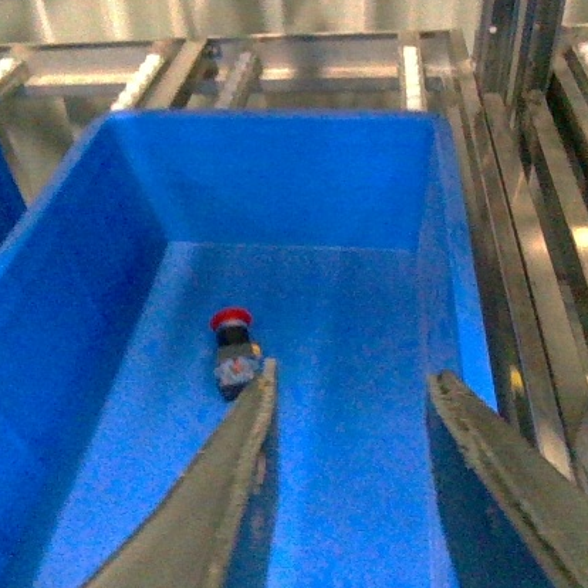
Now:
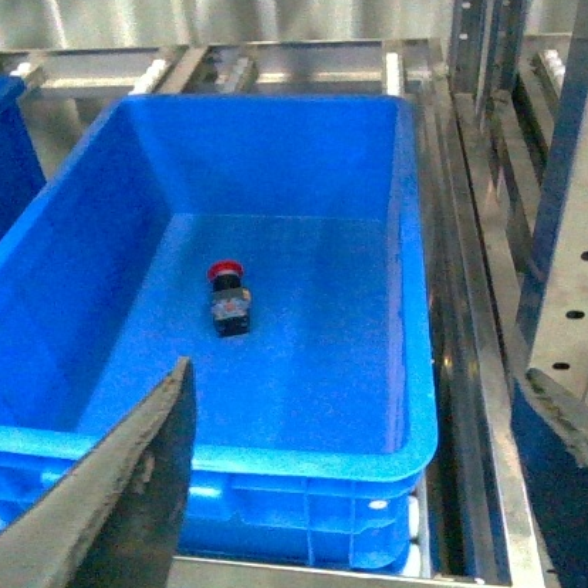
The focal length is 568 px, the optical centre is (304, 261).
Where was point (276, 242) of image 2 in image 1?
[288, 276]
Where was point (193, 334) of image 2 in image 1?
[194, 398]
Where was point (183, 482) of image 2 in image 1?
on the gripper
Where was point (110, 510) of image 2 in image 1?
on the gripper
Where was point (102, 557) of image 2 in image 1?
on the gripper
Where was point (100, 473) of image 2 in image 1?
on the gripper
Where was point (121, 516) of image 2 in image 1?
on the gripper
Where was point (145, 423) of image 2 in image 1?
on the gripper
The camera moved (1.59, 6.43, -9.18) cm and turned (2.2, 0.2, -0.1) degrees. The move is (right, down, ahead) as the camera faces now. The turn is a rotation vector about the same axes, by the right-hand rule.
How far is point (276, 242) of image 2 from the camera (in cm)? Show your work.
Same point in image 1: (288, 276)
Lens distortion: small
With the camera's turn undone = (288, 276) rotated by (-2.2, -0.2, 0.1) degrees = (286, 298)
Disparity in y = 298 − 242 = 56 px
Pixels from centre = 298 − 261 = 37 px
Depth = (focal length × move down − pixels from centre × move ahead) / disparity = (568 × 6.43 − 37 × (-9.18)) / 56 = (3652.24 − (-339.66)) / 56 = 3991.9 / 56 = 71.3 cm
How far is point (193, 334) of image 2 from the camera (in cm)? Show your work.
Same point in image 1: (194, 398)
Lens distortion: small
With the camera's turn undone = (194, 398) rotated by (-2.2, -0.2, 0.1) degrees = (191, 421)
Disparity in y = 421 − 334 = 87 px
Pixels from centre = 421 − 261 = 160 px
Depth = (focal length × move down − pixels from centre × move ahead) / disparity = (568 × 6.43 − 160 × (-9.18)) / 87 = (3652.24 − (-1468.8)) / 87 = 5121.04 / 87 = 58.9 cm
